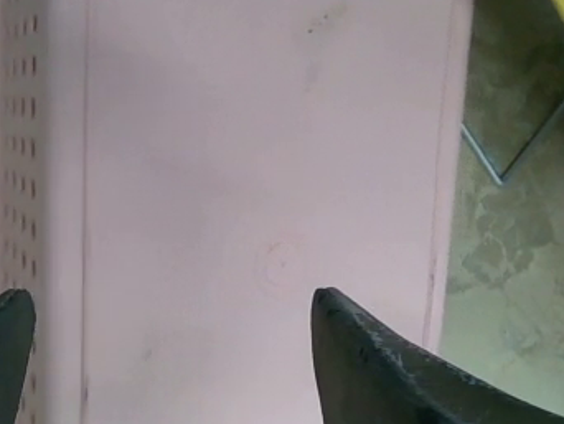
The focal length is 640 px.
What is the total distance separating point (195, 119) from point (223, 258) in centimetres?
5.4

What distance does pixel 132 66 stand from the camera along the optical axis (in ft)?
0.699

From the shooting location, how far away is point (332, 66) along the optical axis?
258 millimetres

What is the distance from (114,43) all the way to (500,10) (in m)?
0.303

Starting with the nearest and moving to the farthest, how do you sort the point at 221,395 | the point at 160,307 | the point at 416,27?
the point at 160,307 < the point at 221,395 < the point at 416,27

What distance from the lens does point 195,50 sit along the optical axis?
0.225m

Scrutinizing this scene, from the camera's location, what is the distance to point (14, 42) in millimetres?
241

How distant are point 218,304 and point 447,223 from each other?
0.400ft

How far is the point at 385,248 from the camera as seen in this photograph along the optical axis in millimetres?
290

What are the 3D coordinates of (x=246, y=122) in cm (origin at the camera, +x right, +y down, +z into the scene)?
(-1.4, -3.4, 24.1)

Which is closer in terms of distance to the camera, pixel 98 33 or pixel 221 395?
pixel 98 33

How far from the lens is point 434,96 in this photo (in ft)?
0.951

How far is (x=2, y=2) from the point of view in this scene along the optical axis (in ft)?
0.847

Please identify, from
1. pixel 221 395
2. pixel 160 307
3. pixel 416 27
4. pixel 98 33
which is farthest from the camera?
pixel 416 27

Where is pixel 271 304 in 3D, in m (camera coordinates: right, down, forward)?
(-0.005, 0.037, 0.262)

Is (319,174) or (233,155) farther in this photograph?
(319,174)

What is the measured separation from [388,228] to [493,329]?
22.2 cm

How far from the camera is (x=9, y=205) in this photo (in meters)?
0.255

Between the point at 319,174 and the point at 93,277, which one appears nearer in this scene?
the point at 93,277

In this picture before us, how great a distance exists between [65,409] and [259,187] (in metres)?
0.108

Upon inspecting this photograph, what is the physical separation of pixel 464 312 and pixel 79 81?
331 millimetres

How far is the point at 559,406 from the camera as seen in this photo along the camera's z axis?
529mm

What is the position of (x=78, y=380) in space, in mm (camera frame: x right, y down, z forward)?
(-72, 60, 221)
